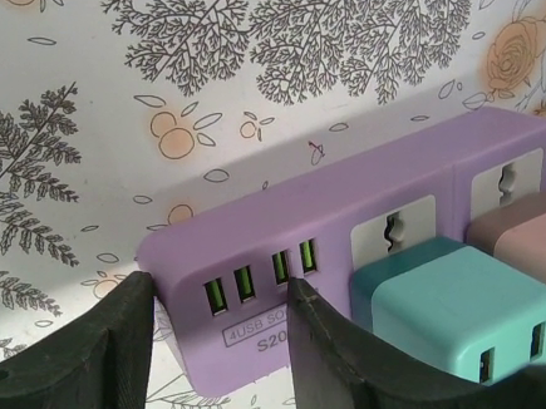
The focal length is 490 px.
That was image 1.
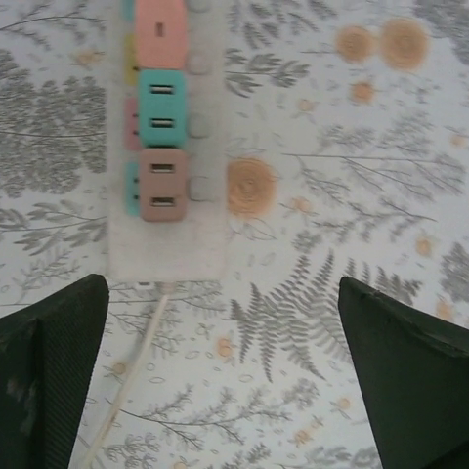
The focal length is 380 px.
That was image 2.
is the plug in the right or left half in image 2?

left

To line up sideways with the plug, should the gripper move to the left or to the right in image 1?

right

